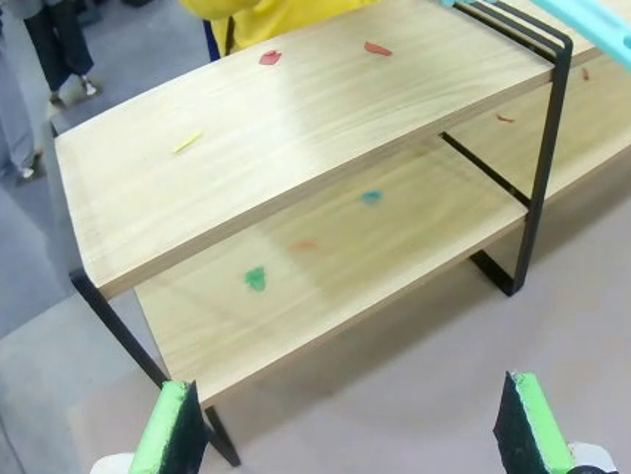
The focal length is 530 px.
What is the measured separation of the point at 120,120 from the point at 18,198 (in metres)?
2.198

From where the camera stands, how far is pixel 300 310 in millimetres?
500

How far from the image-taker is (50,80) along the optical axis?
2601 millimetres

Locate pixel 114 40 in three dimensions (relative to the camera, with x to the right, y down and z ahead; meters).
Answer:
(-1.327, -1.283, 3.186)

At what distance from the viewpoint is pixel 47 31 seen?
240.6 centimetres

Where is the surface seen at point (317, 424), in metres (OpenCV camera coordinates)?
(0.001, 0.214, 0.587)

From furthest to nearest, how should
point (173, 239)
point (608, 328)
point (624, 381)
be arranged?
point (608, 328), point (624, 381), point (173, 239)

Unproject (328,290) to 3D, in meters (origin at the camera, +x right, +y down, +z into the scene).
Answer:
(0.012, 0.051, 0.513)

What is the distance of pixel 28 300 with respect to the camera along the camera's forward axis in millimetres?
1836

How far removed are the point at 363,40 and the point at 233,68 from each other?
119 millimetres

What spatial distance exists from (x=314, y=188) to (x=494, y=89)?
0.541 ft

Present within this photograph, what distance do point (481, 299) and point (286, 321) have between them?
0.292 m

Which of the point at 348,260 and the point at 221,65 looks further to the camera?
the point at 348,260

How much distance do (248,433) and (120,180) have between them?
0.349 meters

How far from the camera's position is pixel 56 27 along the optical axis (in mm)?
2417

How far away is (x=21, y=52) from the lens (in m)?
3.291

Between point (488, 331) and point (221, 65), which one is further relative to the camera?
point (488, 331)

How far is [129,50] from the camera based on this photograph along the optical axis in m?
3.028

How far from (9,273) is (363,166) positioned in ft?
6.698

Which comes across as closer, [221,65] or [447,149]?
[221,65]

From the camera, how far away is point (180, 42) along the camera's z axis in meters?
2.977

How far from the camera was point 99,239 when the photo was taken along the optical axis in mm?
343

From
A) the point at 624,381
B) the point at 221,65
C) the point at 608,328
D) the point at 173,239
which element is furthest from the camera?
the point at 608,328
